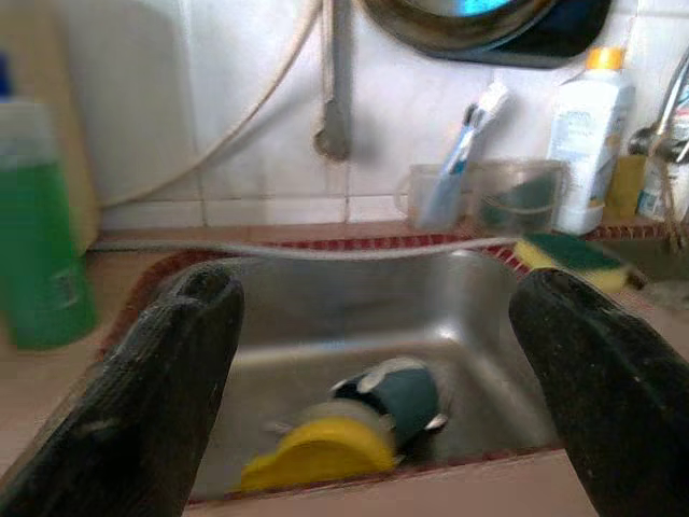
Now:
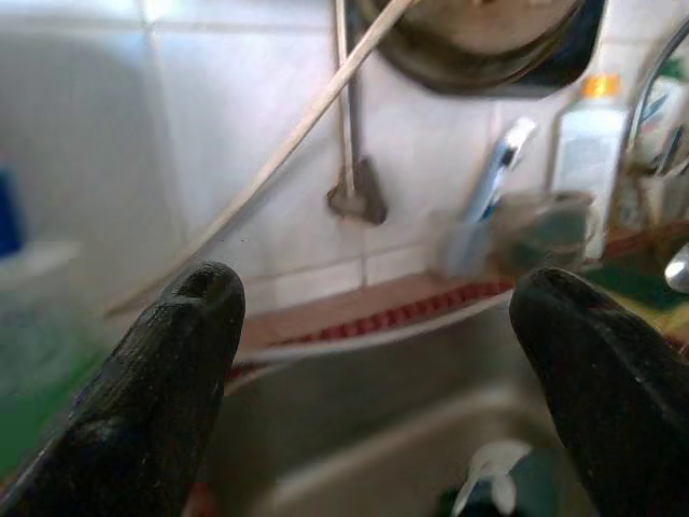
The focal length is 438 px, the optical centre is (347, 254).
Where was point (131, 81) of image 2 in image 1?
[163, 29]
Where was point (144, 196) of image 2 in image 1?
[168, 117]
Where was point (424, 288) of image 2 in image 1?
[395, 230]
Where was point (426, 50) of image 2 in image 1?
[401, 13]
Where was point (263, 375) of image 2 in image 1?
[229, 262]
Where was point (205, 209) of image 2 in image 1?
[212, 133]
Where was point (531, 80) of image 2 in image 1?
[526, 48]
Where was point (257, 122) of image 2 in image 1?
[258, 68]
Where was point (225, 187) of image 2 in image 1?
[229, 118]
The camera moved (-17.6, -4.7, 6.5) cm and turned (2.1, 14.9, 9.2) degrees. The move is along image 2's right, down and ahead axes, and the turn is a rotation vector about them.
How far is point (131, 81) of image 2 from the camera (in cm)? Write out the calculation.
Match in image 1: (163, 29)
Lens distortion: small
Without the rotation = (163, 29) rotated by (-2.1, -14.9, -9.2) degrees = (-26, 59)
Shift in x = -26 − 131 = -157 px
Pixels from centre = -26 − 347 = -373 px
Depth = (focal length × move right − pixels from centre × move ahead) ÷ shift = (438 × (-17.6) − (-373) × 6.5) ÷ (-157) = (-7708.8 − (-2424.5)) ÷ (-157) = -5284.3 ÷ (-157) = 33.7 cm
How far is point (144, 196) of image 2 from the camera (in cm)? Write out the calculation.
Match in image 1: (168, 117)
Lens distortion: small
Without the rotation = (168, 117) rotated by (-2.1, -14.9, -9.2) degrees = (-4, 158)
Shift in x = -4 − 144 = -148 px
Pixels from centre = -4 − 347 = -351 px
Depth = (focal length × move right − pixels from centre × move ahead) ÷ shift = (438 × (-17.6) − (-351) × 6.5) ÷ (-148) = (-7708.8 − (-2281.5)) ÷ (-148) = -5427.3 ÷ (-148) = 36.7 cm
